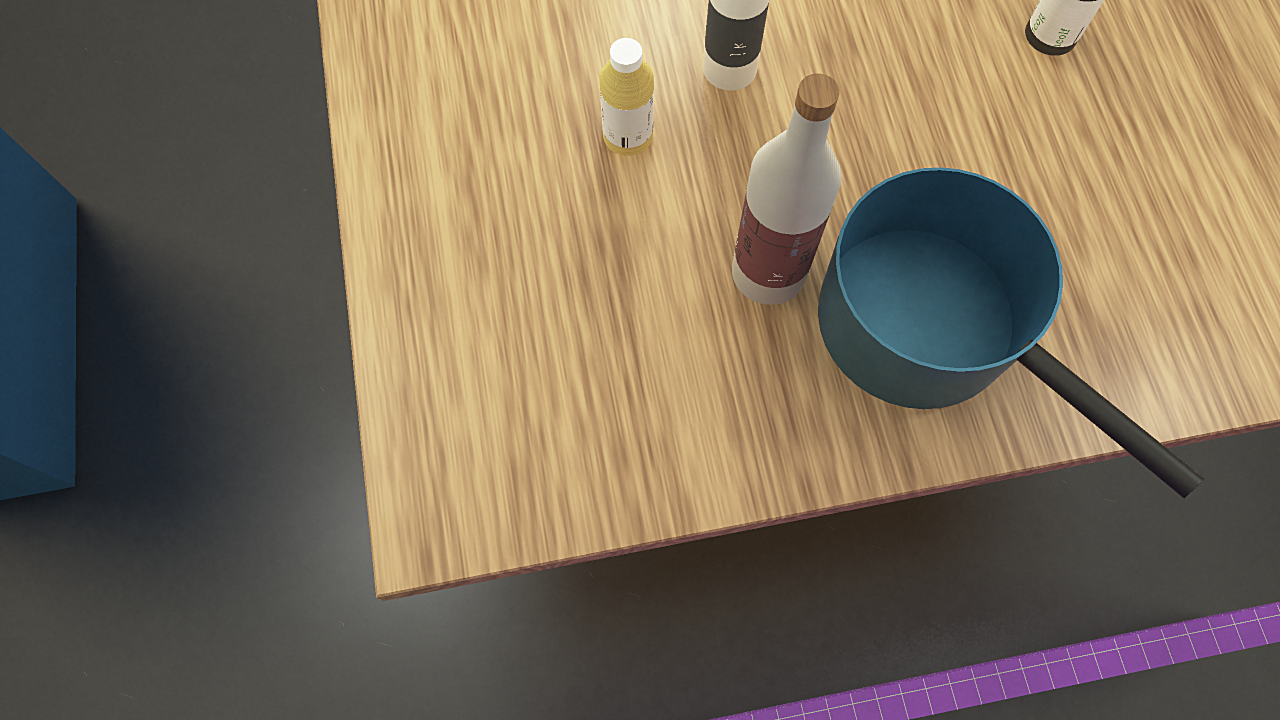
camera range to the pot seen at (957, 302):
988 mm
distance between the pot seen at (957, 302) and the bottle seen at (789, 199):
274 mm
the spot at pixel (755, 2) z distance from camera:
954 mm
the spot at pixel (918, 377) camera range:
874 mm
range to the spot at pixel (439, 598):
1505 mm
the bottle seen at (789, 199) depth from viewpoint:
808 mm
the spot at pixel (1081, 11) ↔ the spot at pixel (918, 377) distance:
459 mm
